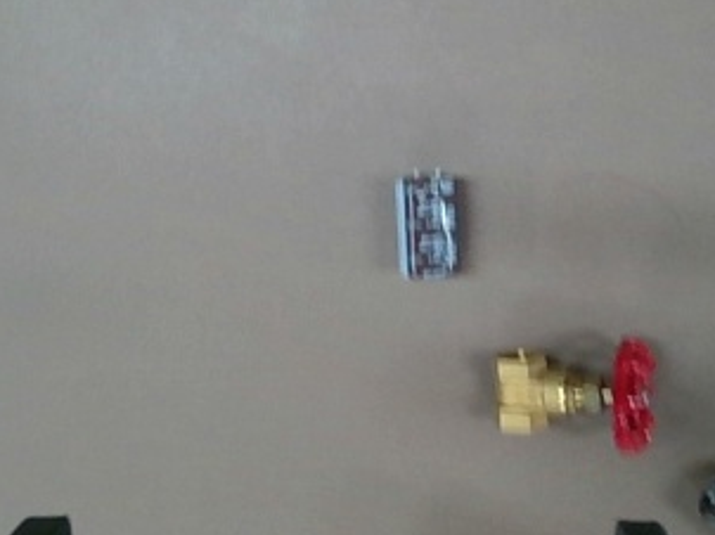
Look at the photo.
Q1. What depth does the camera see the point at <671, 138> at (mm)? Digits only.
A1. 421

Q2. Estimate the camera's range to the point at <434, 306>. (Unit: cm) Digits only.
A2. 45.3

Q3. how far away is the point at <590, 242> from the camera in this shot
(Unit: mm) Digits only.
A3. 435

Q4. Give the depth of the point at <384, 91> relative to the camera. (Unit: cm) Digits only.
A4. 44.1

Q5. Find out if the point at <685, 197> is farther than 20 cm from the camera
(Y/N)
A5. Y.

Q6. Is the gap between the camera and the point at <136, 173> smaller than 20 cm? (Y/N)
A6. N.

